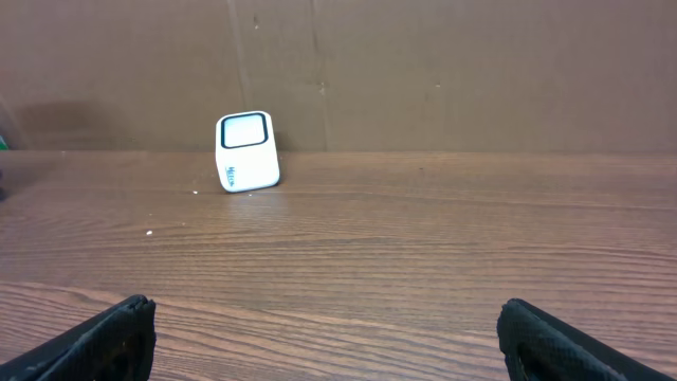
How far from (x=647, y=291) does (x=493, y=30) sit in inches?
14.90

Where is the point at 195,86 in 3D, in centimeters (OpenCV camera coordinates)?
(-26.3, -19.3, 64.1)

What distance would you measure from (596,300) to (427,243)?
0.16 meters

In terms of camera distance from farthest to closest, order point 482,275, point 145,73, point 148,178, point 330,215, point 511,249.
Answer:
point 145,73 → point 148,178 → point 330,215 → point 511,249 → point 482,275

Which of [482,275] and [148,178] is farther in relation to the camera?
[148,178]

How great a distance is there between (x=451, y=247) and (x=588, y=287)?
0.413 ft

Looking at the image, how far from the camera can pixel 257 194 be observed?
1.692 ft

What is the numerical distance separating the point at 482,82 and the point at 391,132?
0.16 m

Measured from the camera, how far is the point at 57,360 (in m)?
0.06

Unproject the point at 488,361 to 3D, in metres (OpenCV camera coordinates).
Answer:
(0.115, 0.130, 0.257)

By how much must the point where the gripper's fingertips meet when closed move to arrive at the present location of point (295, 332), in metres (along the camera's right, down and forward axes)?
(-0.034, 0.088, 0.199)

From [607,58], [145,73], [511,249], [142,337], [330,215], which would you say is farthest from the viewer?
[145,73]

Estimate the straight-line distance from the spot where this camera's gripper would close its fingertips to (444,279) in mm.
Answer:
266

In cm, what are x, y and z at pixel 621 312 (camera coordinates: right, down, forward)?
(24.0, 10.4, 28.5)

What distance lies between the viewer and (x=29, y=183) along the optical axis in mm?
624

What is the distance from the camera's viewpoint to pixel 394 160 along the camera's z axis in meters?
0.58

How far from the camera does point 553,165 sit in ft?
1.71

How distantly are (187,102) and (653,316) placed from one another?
720 mm

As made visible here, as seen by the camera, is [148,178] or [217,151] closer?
[217,151]

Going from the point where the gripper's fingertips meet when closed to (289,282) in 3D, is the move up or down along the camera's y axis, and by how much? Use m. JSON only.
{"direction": "down", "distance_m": 0.060}

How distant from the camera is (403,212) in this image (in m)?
0.44

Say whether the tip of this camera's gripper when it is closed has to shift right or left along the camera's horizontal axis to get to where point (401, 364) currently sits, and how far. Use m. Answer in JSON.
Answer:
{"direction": "right", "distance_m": 0.051}

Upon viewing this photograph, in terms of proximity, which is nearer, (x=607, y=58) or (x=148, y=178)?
(x=607, y=58)

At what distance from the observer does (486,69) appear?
521mm

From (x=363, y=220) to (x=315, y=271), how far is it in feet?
0.34

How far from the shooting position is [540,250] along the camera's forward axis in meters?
0.36

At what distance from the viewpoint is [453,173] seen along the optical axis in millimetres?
527
